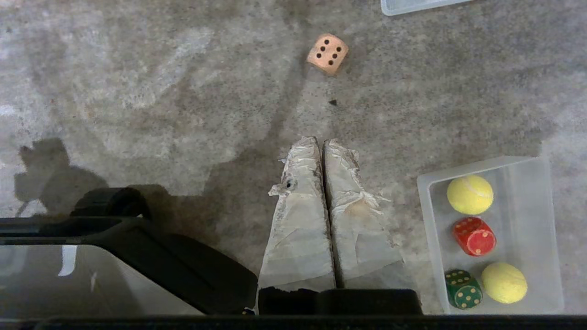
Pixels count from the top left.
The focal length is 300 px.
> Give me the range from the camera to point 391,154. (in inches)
~19.9 in
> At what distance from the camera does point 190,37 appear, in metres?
~0.490 m
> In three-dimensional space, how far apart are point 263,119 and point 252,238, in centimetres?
~22.0 cm
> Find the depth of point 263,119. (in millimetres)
~508 mm
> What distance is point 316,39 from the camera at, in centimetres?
~47.9 cm
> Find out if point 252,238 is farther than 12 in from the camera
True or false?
true
